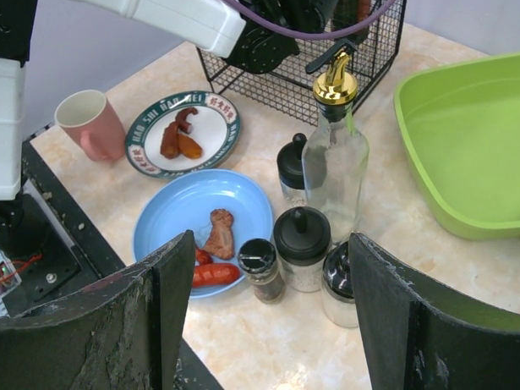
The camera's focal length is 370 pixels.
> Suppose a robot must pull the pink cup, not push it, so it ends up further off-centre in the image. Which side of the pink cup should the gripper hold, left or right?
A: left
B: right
A: left
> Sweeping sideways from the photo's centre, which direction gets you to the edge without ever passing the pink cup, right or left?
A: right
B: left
A: right
